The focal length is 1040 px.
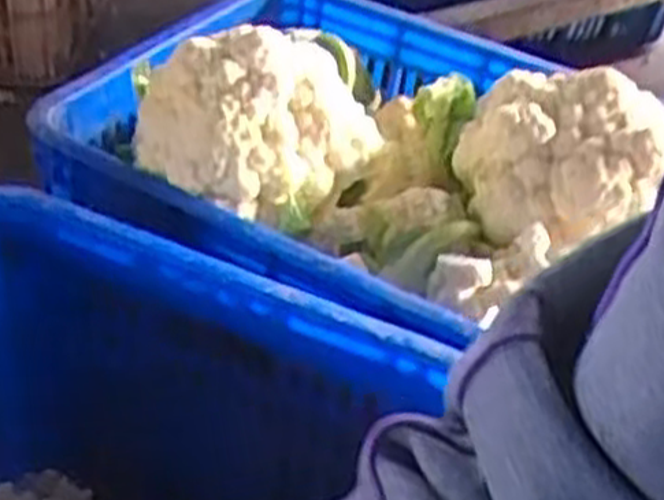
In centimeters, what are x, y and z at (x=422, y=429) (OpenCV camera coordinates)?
(2.8, 5.5, 32.0)

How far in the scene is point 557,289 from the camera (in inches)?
11.87

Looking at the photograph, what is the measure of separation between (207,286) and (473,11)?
0.744 metres

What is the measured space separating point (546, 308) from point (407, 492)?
0.067 metres

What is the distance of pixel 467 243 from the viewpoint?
718mm

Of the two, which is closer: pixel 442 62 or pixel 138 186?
pixel 138 186

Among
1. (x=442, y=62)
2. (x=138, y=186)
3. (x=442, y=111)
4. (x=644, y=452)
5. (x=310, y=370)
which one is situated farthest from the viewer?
(x=442, y=62)

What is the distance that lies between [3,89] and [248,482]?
2.544 feet

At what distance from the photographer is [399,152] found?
0.812m

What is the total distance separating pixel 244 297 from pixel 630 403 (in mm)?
367

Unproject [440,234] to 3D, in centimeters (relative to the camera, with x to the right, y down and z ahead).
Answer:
(7.3, -1.0, 71.2)

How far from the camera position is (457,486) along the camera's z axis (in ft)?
0.986

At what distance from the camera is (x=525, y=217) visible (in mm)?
710

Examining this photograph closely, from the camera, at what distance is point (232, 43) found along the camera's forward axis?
0.690 m

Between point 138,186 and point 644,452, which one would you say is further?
point 138,186

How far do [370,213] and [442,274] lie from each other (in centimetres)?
9.3

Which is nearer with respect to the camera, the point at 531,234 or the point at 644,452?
the point at 644,452

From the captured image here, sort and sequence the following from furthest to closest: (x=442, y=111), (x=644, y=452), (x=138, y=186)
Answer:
(x=442, y=111) → (x=138, y=186) → (x=644, y=452)

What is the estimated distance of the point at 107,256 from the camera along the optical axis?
0.635m

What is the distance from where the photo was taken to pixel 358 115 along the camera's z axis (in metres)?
0.730

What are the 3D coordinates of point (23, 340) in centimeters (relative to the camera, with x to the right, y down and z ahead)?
(-21.1, 6.2, 70.3)

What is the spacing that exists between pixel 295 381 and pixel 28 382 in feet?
0.697

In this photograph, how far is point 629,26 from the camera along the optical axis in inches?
66.41
